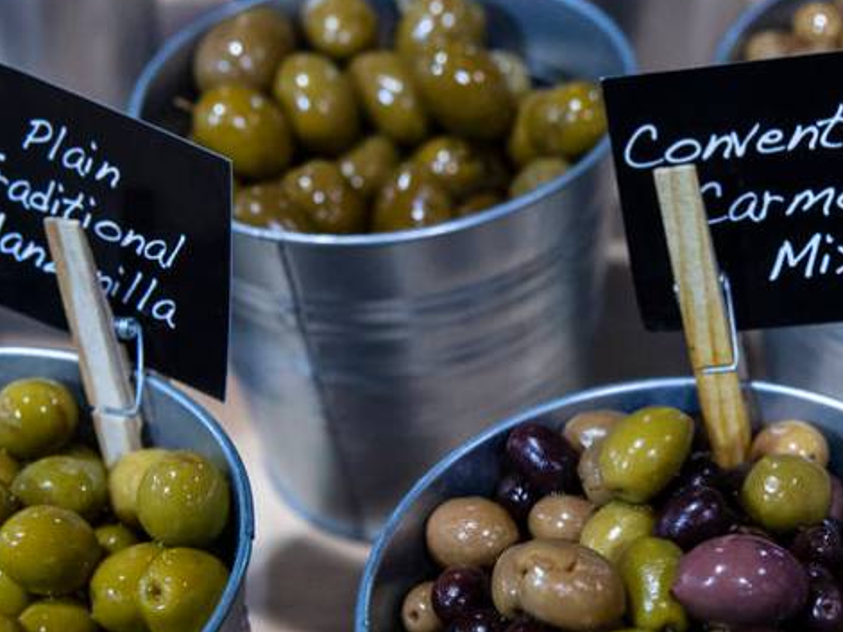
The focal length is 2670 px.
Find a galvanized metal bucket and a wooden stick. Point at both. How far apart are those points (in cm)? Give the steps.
Galvanized metal bucket: at (410, 296), depth ≈ 62.3 cm
Wooden stick: at (706, 314), depth ≈ 57.1 cm
Difference across the image ≈ 6.8 cm
Depth difference = 62.3 − 57.1 = 5.2 cm
Straight-line distance = √(difference across the image² + depth difference²) = √(6.8² + 5.2²) = 8.6 cm
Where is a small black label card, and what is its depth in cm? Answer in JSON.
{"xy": [842, 183], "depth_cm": 57.3}
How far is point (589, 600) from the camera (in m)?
0.534
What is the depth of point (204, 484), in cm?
56.1
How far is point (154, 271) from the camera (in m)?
0.580
